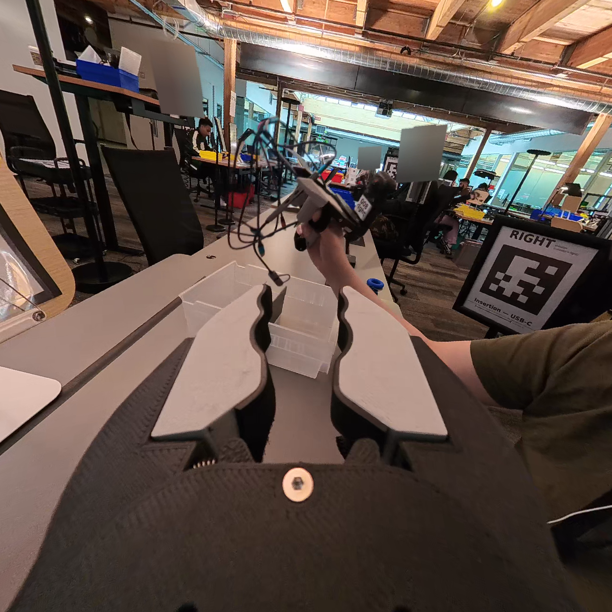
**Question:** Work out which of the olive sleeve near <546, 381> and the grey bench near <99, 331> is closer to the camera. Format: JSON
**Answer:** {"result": "olive sleeve"}

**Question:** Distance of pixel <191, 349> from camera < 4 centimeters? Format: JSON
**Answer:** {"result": false}

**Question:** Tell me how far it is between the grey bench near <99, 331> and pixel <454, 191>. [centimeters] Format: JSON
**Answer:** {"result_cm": 236.7}

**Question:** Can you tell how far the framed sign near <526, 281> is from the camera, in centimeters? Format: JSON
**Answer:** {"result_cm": 69.6}

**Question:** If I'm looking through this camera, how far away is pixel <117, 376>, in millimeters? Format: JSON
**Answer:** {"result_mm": 410}

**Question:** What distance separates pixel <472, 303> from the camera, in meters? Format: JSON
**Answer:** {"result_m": 0.819}

